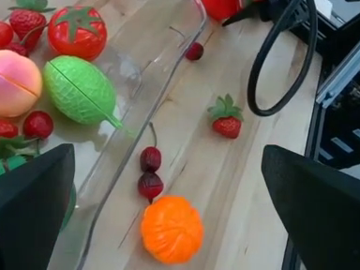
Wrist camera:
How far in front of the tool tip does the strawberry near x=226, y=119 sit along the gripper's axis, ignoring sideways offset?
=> 7.9 in
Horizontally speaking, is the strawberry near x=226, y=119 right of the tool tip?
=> Yes
